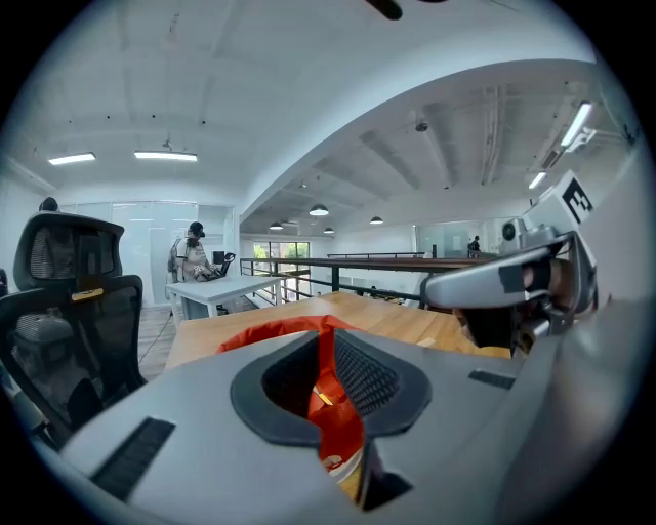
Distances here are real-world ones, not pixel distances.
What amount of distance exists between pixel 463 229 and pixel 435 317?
611.9 cm

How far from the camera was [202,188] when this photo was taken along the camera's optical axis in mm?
2905

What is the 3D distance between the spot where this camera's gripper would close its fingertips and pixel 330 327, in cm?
10.8

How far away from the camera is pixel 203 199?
2.951m

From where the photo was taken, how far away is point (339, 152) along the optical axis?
3.236 m

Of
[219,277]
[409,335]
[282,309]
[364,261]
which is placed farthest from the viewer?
[219,277]

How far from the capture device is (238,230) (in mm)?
3507

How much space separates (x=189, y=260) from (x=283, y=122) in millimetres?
2412

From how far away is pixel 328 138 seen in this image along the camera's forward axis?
4.117 feet

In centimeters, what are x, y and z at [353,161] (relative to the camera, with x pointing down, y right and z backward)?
(-248.7, 69.4, -362.2)

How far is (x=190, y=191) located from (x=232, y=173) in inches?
44.45

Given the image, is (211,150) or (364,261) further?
(211,150)

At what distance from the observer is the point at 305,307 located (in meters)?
0.803

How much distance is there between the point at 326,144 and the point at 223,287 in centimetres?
169.6

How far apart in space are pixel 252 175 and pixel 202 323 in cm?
331.5

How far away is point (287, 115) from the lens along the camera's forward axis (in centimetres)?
180.6

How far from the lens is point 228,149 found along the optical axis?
9.110 feet

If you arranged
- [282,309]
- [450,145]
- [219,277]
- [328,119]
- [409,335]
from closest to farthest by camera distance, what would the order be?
[409,335]
[282,309]
[328,119]
[219,277]
[450,145]

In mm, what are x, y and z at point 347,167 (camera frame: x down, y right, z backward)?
(-2479, 597, -3918)

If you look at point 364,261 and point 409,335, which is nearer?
point 409,335

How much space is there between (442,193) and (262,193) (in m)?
5.932

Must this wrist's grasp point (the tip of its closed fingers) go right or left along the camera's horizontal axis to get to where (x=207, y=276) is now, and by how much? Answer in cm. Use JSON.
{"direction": "left", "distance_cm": 144.8}

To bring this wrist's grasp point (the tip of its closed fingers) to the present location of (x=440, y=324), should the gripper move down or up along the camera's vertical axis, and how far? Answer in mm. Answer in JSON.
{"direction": "down", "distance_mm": 212}

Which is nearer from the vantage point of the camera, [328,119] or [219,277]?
[328,119]

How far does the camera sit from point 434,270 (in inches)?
29.31

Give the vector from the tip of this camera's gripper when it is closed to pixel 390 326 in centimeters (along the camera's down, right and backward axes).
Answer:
(21.6, 23.6, -43.0)

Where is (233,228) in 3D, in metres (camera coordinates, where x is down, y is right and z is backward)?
(-0.704, -2.285, -3.424)
